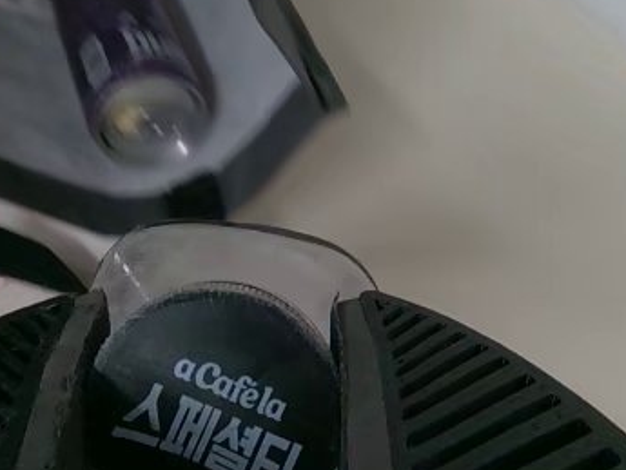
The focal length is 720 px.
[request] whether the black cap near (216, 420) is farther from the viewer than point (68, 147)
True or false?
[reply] False.
